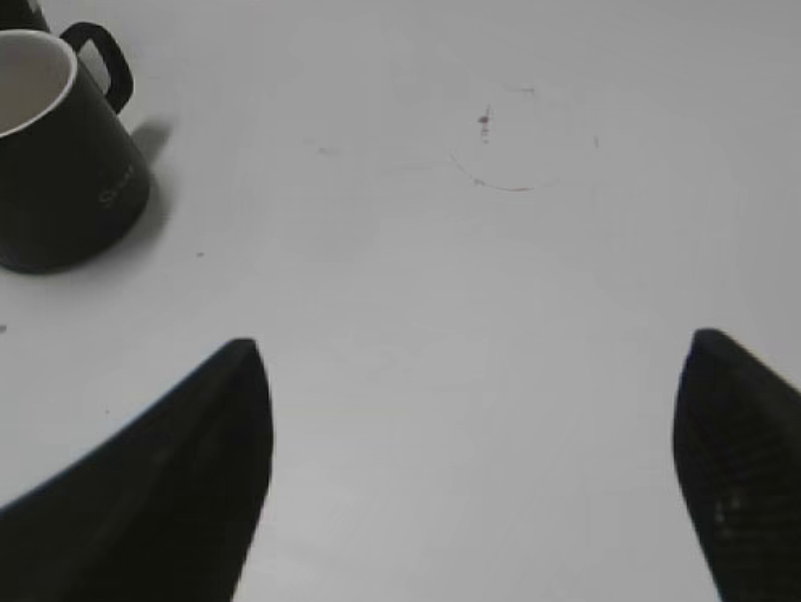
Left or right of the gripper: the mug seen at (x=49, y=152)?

Left.

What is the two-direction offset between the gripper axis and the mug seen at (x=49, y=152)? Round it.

Left by 18 cm, down by 4 cm.

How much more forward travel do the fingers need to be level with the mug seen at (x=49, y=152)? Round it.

24 cm.

